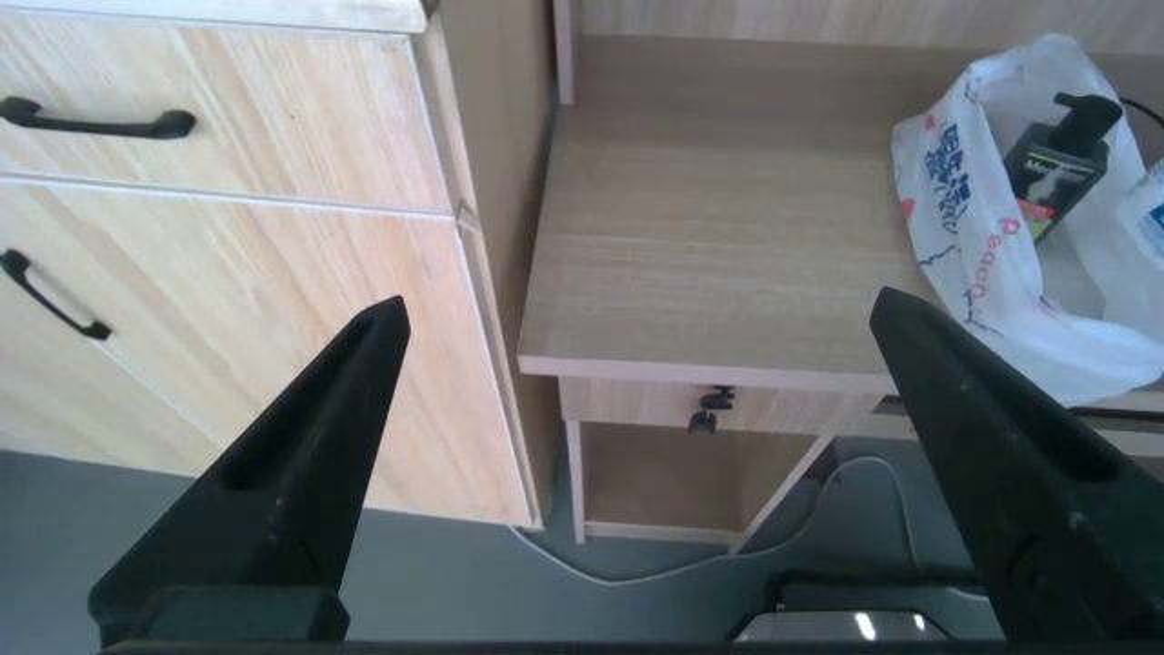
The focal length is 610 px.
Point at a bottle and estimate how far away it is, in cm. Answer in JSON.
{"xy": [1057, 157], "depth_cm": 47.8}
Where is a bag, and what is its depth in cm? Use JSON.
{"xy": [1057, 328], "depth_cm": 40.5}
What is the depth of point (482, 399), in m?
0.64
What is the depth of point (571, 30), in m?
0.60
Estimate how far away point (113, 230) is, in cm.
48.2
